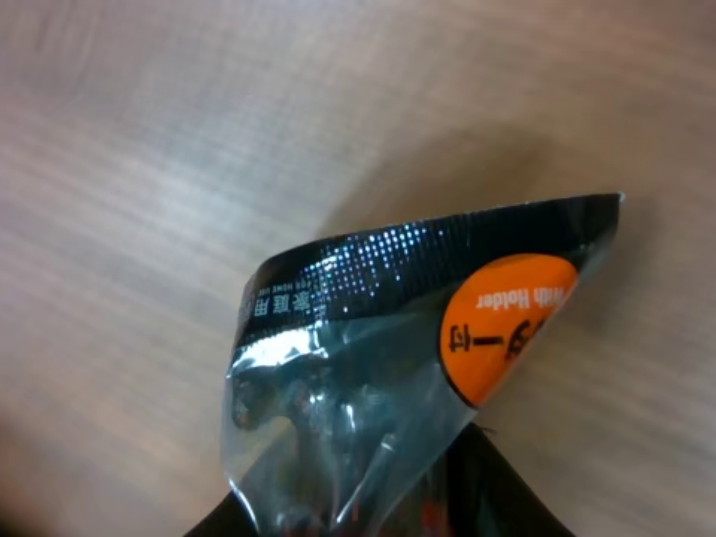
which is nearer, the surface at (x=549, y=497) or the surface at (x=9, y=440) surface at (x=549, y=497)
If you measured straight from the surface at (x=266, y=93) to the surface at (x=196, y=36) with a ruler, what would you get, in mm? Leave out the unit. 16
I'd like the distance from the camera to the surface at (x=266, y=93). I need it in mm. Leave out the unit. 88
